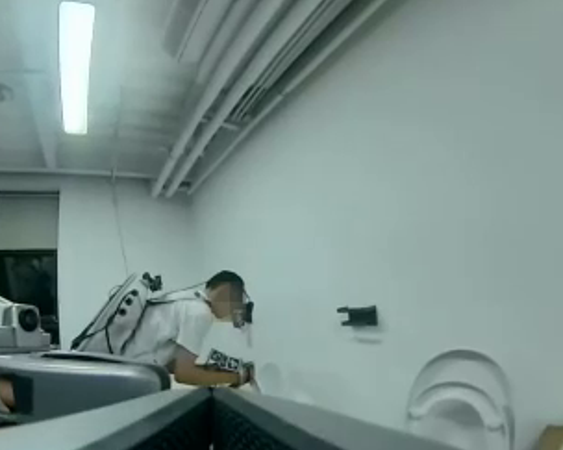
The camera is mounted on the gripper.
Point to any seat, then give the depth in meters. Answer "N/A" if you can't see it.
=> (x=458, y=358), 0.78 m
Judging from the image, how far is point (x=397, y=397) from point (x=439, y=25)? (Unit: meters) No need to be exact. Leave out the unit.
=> 1.65
